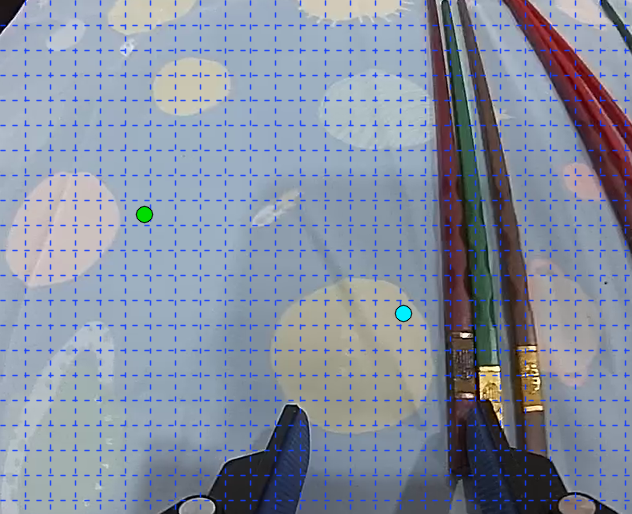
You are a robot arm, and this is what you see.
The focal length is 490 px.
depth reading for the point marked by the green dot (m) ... 0.17
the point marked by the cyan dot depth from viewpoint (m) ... 0.15
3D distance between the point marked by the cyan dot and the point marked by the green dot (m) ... 0.10
